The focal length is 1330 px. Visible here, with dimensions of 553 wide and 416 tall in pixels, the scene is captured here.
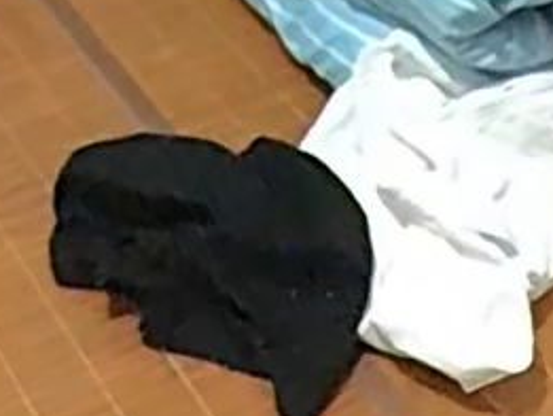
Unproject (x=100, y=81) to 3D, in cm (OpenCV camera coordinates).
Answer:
(-19.9, -14.3, 156.9)

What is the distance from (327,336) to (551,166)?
270mm

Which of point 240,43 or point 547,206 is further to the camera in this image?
point 240,43

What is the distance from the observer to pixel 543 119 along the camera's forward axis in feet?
4.17

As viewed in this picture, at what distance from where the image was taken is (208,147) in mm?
1434

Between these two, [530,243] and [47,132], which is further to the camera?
[47,132]

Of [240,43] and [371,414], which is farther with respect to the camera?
[240,43]

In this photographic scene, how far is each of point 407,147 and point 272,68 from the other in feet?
0.95

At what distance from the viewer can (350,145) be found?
53.78 inches

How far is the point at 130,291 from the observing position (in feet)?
4.27

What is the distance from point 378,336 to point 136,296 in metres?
0.25

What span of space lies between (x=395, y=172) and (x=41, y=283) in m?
0.36

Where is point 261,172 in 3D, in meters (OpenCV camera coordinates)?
(-0.015, -0.036, 1.397)

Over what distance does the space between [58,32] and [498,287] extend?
0.70 m

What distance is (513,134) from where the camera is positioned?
127.2cm

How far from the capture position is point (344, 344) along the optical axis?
3.999 ft

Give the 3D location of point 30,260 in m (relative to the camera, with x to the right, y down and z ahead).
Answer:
(-0.240, 0.052, 1.344)

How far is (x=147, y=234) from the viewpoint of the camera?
1.34 m

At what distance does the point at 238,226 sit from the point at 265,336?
0.474ft

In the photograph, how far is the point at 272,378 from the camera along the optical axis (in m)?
1.22

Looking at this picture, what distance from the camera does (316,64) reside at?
1479 mm
